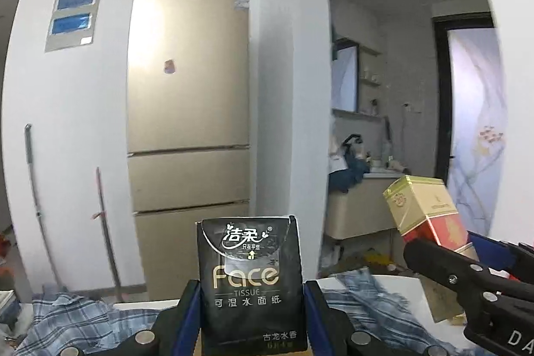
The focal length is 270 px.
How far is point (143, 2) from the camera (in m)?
0.766
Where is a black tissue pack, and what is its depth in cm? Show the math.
Position in the image: (252, 288)
Endpoints: (200, 288), (302, 284)
Apparent size = √((302 - 200)² + (288 - 284)²) = 102 px
Real size ≈ 4.7 cm
Depth = focal length · real size / apparent size = 270 · 4.7 / 102 = 12.4 cm
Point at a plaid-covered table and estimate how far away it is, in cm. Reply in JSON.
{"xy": [50, 341], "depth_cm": 28.0}
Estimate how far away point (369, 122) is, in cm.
196.1
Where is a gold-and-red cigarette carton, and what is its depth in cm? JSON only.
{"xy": [428, 214], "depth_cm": 12.7}
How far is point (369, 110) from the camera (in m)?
1.928
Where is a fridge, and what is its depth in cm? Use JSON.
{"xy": [188, 108], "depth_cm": 100.2}
